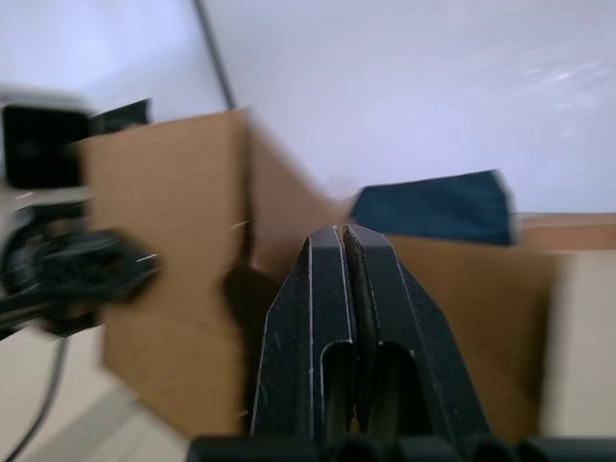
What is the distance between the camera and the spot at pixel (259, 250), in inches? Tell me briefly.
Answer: Around 3.7 inches.
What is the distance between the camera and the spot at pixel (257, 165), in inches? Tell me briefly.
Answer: Around 3.8 inches.
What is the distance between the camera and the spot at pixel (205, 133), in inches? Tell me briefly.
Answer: Around 3.6 inches.
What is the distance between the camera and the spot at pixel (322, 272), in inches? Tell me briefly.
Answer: Around 2.8 inches.
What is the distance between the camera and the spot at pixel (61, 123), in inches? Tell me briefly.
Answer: Around 6.7 inches.
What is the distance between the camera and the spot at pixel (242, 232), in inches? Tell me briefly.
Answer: Around 3.5 inches.
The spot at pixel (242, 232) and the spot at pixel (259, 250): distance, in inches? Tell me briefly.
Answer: Somewhere around 0.3 inches.
